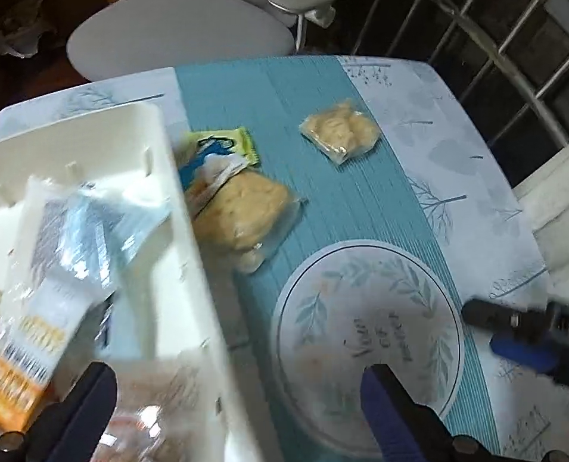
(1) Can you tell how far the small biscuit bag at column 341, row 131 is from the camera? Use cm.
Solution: 37.7 centimeters.
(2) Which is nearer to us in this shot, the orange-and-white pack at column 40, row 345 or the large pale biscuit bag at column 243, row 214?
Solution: The orange-and-white pack.
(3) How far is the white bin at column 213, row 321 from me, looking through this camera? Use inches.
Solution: 8.0 inches.
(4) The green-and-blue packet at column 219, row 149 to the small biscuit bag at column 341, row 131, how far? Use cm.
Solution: 13.3 centimeters.
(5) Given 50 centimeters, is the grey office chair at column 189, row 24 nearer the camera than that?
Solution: No.
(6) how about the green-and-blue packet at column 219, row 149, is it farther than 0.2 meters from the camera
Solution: Yes.
